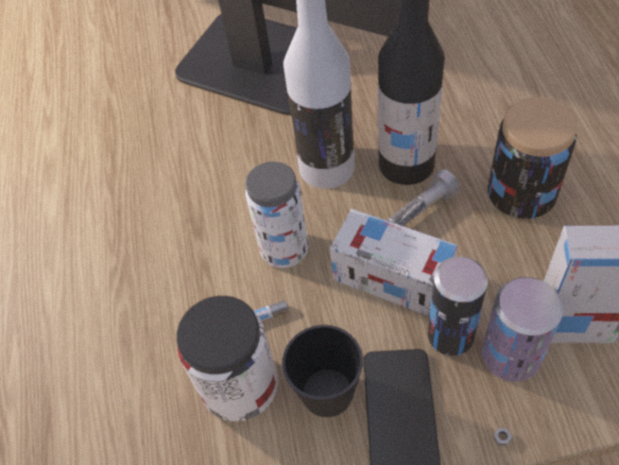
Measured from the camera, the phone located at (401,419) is 0.766 metres away.
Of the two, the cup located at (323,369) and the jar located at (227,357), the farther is the cup.
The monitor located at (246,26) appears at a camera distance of 1.019 metres.
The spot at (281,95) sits 1.055 metres from the camera.
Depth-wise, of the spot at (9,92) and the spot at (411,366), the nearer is the spot at (411,366).
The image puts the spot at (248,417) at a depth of 0.779 metres.
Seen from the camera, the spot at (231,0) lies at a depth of 0.991 metres.
